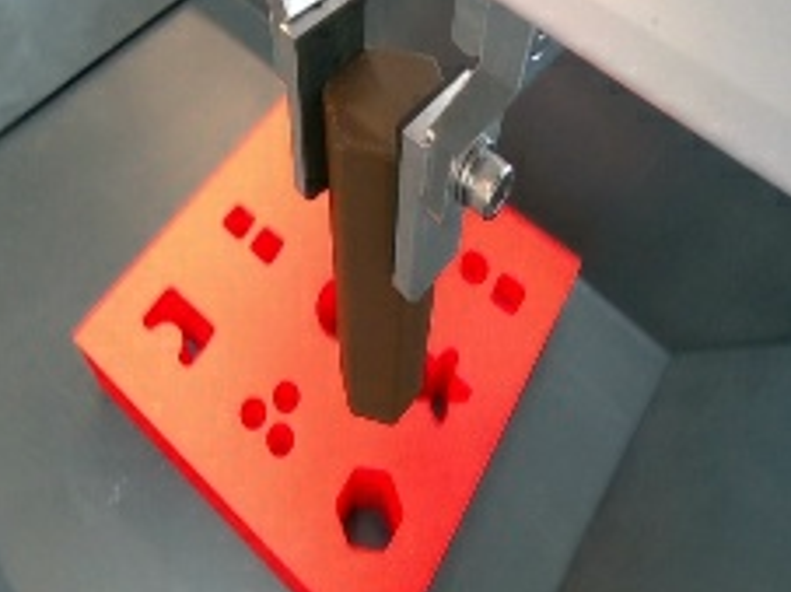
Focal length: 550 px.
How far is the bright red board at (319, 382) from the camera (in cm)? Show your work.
Real span ≈ 23.4 cm
Edges: (122, 283), (485, 465)
Span in pixels = √((485 - 122)² + (465 - 283)²) = 406 px
Distance from the camera = focal length · real span / span in pixels = 550 · 23.4 / 406 = 31.7 cm
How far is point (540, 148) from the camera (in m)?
0.389
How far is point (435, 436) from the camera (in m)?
0.308
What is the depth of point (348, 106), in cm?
13.1
